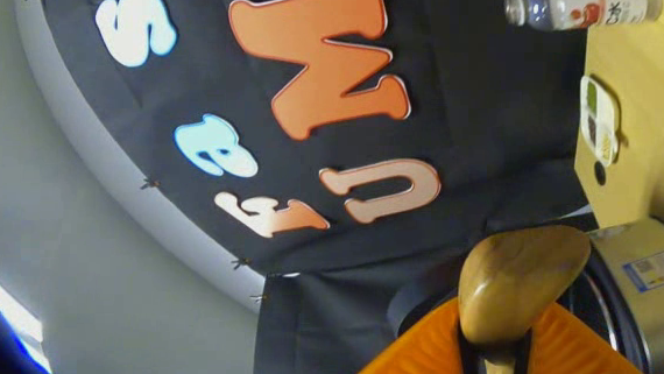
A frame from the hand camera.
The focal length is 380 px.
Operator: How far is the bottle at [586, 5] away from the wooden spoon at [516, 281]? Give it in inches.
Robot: 14.5 inches.
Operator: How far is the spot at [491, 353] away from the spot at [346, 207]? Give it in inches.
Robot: 37.8 inches.
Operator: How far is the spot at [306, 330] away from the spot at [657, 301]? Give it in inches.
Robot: 49.3 inches.
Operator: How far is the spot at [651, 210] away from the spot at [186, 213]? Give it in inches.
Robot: 51.3 inches.
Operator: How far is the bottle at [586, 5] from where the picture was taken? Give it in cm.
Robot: 27.7 centimetres.
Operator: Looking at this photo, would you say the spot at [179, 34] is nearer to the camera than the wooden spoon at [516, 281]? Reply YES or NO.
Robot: NO.
